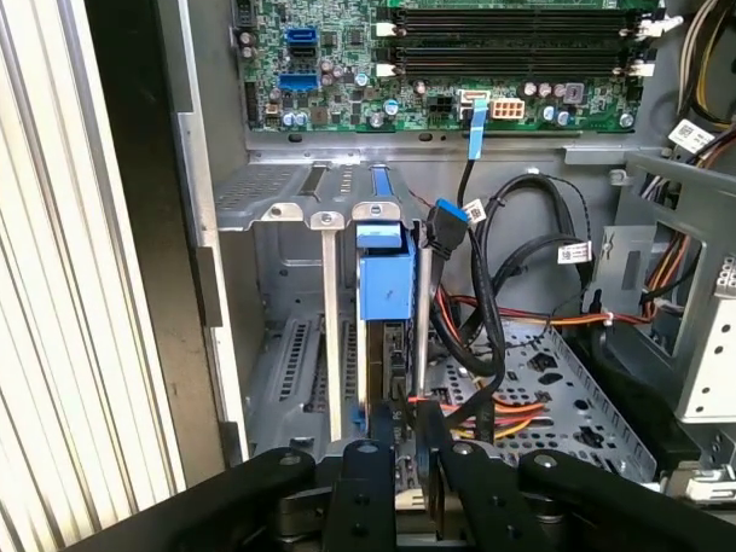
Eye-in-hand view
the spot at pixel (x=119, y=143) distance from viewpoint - 0.149m
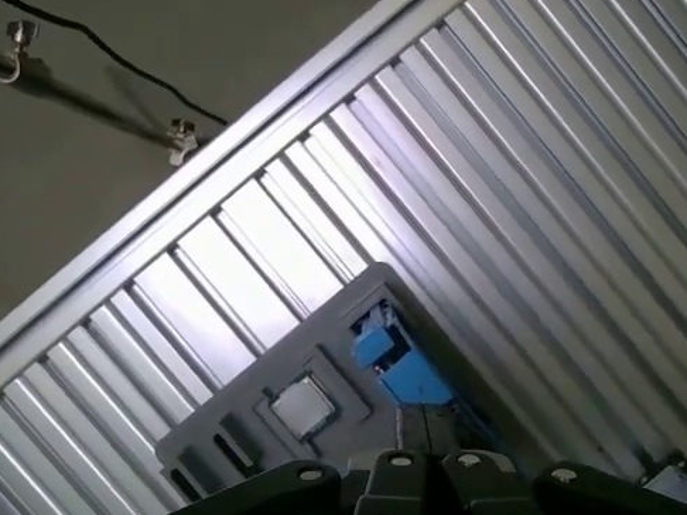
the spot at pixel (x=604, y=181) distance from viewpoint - 0.372m
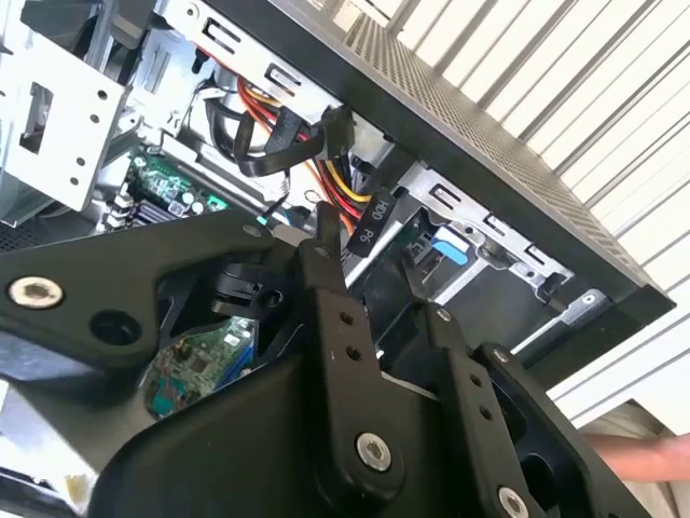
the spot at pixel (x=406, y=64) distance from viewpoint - 0.206m
